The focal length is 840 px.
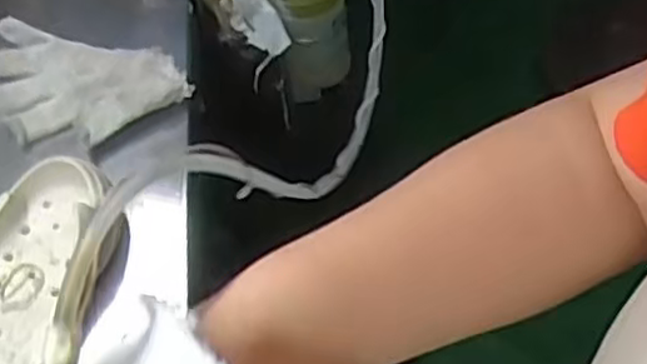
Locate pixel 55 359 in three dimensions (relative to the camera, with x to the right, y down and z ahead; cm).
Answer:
(-7.4, 4.9, 23.7)

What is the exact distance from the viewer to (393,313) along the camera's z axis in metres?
0.314

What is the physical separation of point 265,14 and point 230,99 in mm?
104

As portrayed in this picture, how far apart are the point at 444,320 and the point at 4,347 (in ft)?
1.141

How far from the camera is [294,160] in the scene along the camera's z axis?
968 millimetres

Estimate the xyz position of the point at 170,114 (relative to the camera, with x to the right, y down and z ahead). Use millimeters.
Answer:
(-124, -55, 685)

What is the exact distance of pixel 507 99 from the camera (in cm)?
162.1

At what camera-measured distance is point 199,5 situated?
0.781 meters

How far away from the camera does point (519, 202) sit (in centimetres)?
33.5

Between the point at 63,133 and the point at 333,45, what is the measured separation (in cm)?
32.8

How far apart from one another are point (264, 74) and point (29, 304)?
36.3cm

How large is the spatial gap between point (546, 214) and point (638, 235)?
0.053 m

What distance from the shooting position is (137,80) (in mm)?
682

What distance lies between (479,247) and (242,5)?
56.5 centimetres

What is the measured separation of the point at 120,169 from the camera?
674 mm

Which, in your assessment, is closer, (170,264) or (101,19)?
(170,264)

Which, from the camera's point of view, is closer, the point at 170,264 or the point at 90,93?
the point at 170,264

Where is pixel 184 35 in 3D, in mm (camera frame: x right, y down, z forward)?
(-130, -137, 784)

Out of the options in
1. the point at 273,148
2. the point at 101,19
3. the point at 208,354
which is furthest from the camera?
the point at 273,148

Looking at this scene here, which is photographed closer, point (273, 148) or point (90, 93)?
point (90, 93)

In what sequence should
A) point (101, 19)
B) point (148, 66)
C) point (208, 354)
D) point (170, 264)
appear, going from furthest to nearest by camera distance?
1. point (101, 19)
2. point (148, 66)
3. point (170, 264)
4. point (208, 354)

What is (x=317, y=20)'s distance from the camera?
84.8 centimetres

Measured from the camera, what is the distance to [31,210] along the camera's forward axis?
0.612 meters
